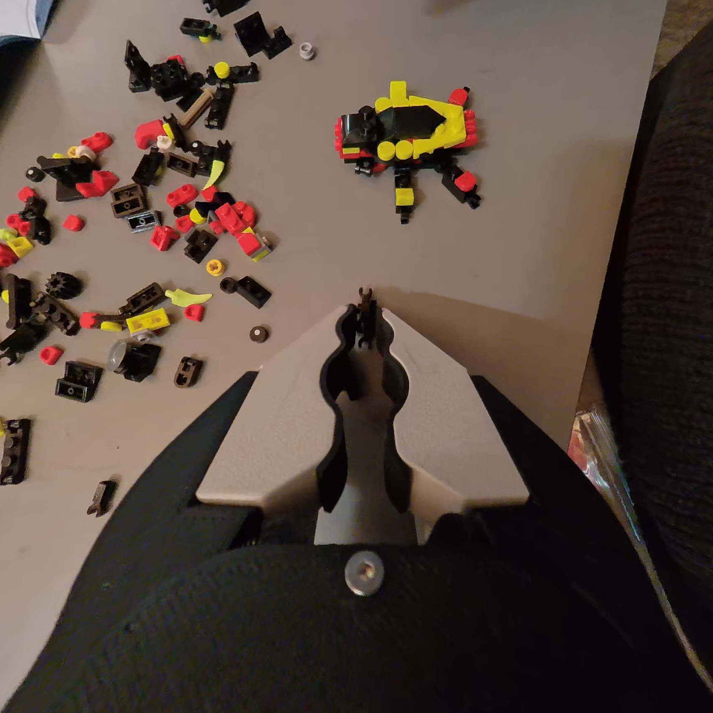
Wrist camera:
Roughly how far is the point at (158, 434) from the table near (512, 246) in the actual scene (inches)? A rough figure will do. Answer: 7 inches
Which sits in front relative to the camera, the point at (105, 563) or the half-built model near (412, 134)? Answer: the point at (105, 563)
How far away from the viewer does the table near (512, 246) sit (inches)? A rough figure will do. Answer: 6 inches
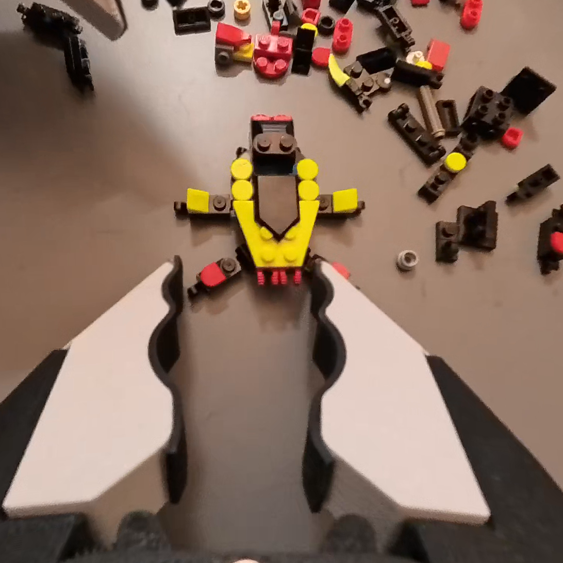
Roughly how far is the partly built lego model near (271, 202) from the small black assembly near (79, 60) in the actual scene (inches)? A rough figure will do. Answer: 4 inches
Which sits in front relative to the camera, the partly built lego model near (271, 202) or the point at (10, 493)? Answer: the point at (10, 493)
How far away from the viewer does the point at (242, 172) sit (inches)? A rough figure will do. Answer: 6 inches
